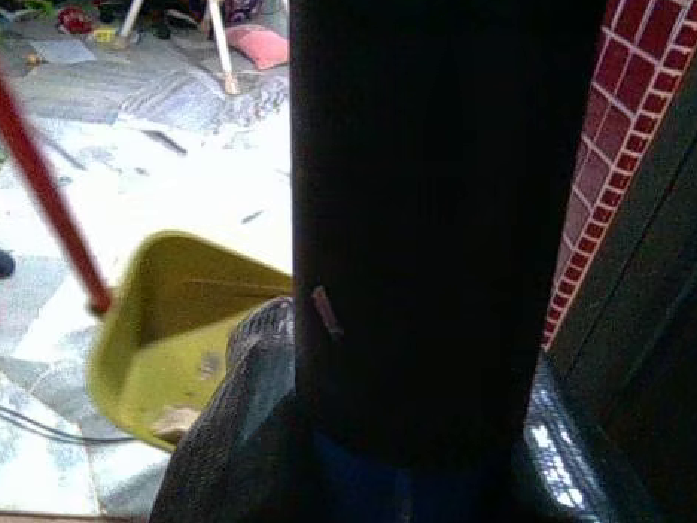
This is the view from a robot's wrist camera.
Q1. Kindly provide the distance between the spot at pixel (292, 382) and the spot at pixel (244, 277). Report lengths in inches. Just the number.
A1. 26.9

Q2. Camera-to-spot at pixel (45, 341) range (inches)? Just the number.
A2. 42.8

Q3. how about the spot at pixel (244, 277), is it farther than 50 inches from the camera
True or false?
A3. False.

